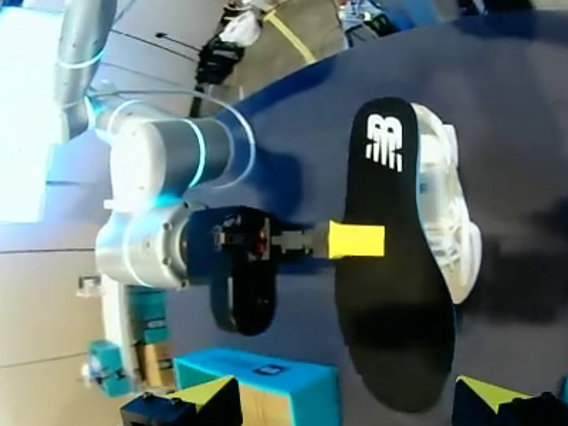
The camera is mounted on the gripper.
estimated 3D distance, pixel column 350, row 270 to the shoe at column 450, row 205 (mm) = 181
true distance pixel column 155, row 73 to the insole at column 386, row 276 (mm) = 2516
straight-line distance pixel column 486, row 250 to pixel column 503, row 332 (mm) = 127
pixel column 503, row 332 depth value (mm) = 320
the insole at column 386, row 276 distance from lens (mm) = 200
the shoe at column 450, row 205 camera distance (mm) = 313
